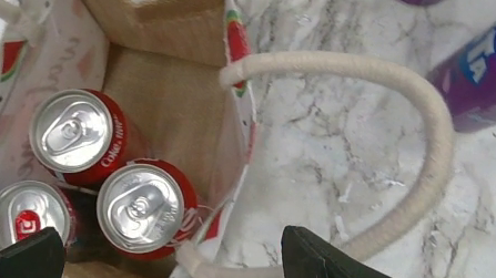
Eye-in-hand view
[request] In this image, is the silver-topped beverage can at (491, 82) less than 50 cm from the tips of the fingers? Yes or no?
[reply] yes
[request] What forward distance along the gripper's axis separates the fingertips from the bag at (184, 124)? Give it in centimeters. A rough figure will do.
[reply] 20 cm
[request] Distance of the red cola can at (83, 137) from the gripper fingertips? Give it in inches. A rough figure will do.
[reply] 6 in
